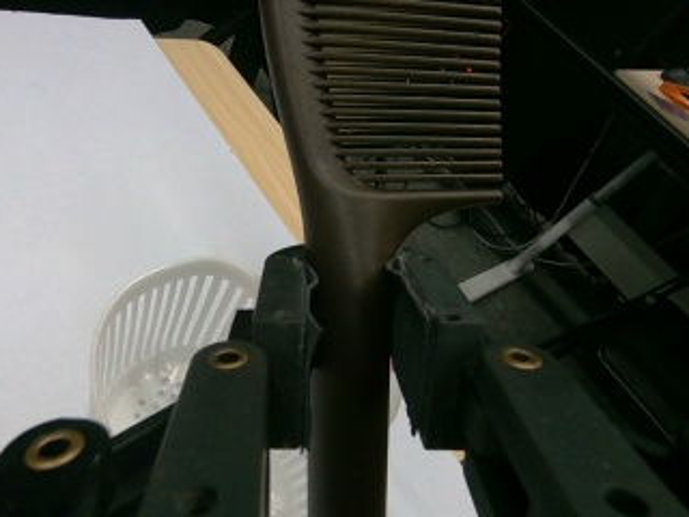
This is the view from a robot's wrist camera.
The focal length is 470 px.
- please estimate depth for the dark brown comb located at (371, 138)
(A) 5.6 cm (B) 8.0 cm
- B
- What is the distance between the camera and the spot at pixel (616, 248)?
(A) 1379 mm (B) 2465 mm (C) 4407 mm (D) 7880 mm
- A
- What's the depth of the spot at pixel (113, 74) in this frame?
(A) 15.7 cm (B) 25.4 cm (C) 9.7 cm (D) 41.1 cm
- D
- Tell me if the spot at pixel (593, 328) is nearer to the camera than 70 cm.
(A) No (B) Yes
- A
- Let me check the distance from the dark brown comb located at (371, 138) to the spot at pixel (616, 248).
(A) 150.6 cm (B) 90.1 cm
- A
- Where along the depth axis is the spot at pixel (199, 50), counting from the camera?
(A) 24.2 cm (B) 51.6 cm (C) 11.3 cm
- B
